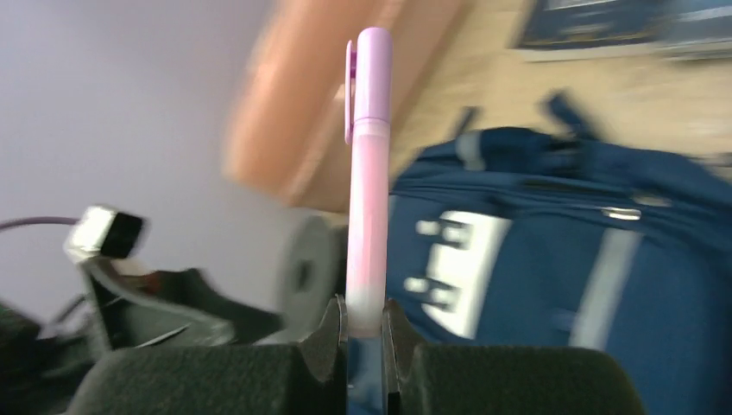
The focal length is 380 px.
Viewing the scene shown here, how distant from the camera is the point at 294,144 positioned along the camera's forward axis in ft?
1.840

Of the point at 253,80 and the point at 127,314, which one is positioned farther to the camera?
the point at 253,80

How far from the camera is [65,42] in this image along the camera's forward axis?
57.1cm

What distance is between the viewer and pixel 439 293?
0.341 metres

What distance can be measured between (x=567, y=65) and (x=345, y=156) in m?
0.347

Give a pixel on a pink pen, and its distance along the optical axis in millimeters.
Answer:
(369, 173), 137 millimeters

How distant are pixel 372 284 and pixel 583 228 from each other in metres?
0.174

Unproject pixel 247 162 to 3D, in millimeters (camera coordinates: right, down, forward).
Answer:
(-186, -73, 557)

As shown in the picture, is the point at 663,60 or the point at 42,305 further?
the point at 42,305

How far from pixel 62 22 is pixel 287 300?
21.51 inches

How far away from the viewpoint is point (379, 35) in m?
0.146

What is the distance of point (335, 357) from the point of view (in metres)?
0.082

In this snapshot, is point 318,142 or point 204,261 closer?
point 318,142

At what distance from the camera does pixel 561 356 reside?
33 millimetres

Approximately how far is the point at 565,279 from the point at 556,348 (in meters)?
0.233

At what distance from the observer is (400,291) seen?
37.8cm

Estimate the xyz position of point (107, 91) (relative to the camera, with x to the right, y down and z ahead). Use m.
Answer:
(-0.434, -0.198, 0.606)

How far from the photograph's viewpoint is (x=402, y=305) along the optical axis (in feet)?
1.220
